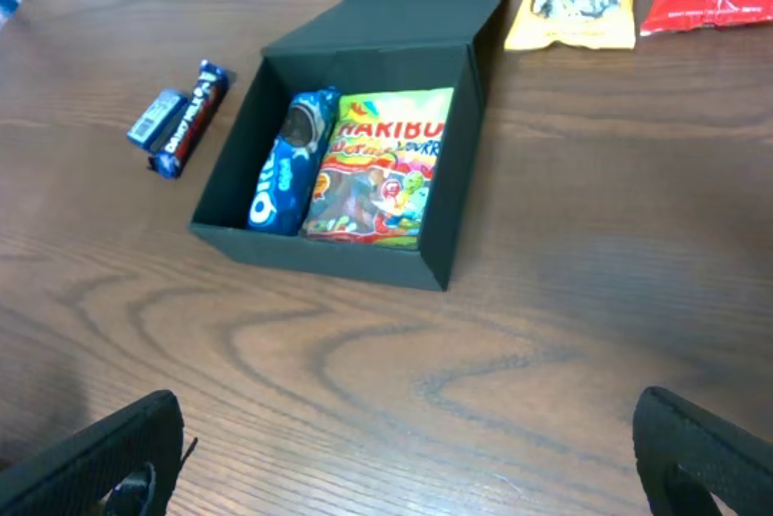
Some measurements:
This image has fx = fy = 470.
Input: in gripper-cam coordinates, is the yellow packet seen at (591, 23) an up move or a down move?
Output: Up.
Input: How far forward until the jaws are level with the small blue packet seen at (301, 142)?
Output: Approximately 35.6 centimetres.
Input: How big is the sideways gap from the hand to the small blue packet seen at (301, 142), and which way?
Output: Left 9.3 centimetres.
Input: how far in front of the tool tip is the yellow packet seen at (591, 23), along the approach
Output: Approximately 38.9 centimetres.
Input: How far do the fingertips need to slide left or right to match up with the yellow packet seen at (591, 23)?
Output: Right 16.7 centimetres.
